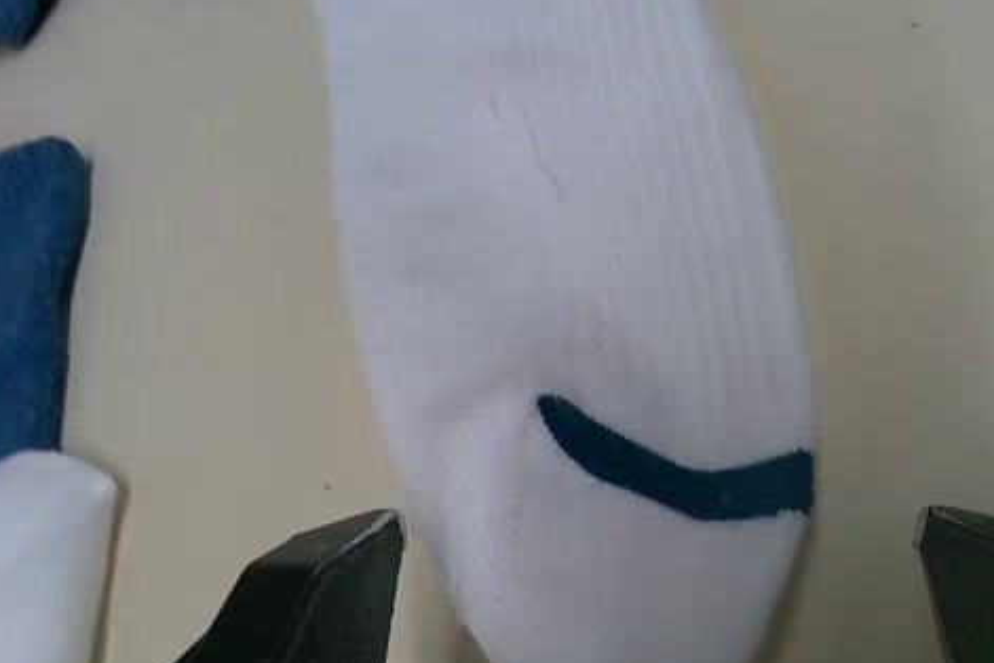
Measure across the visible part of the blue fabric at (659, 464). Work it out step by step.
Real span ≈ 3.3 cm
Edges: (555, 442), (813, 498)
Apparent span = √((813 − 555)² + (498 − 442)²) = 264 px
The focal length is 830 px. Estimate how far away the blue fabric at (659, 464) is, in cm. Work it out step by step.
Distance = focal length × real span ÷ apparent span = 830 × 3.3 ÷ 264 = 10.4 cm
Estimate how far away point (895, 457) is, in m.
0.105
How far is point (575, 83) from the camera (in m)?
0.142
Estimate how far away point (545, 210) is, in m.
0.131
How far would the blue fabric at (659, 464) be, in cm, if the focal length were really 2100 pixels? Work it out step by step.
Distance = focal length × real span ÷ apparent span = 2100 × 3.3 ÷ 264 = 26.2 cm
